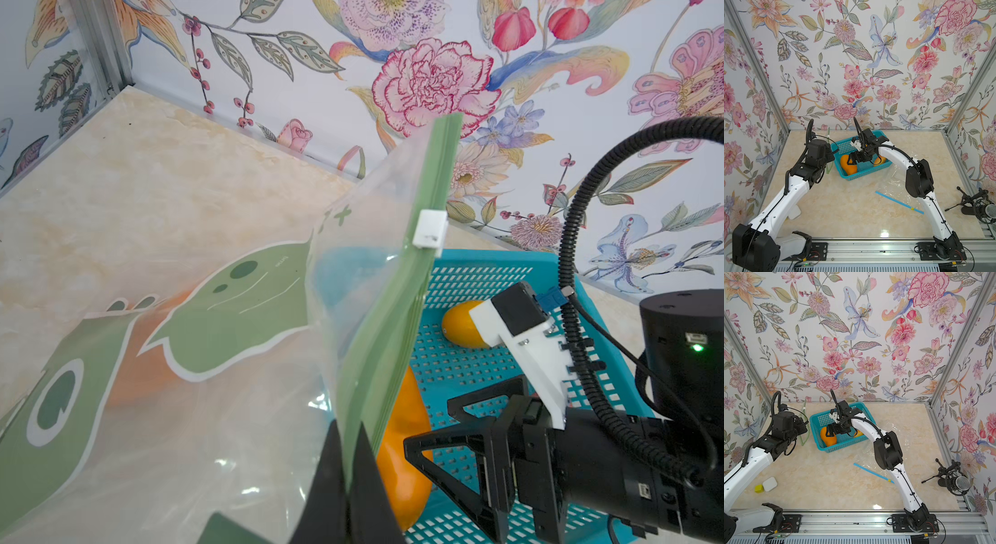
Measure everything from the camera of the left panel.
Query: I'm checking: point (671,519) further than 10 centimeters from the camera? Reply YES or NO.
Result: YES
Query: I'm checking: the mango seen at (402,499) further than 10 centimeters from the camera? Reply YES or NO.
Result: YES
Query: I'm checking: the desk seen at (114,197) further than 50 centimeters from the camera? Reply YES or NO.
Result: NO
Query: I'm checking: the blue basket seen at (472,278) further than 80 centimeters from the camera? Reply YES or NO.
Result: NO
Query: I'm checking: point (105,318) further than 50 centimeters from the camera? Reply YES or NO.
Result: NO
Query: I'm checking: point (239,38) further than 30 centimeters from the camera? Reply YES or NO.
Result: YES
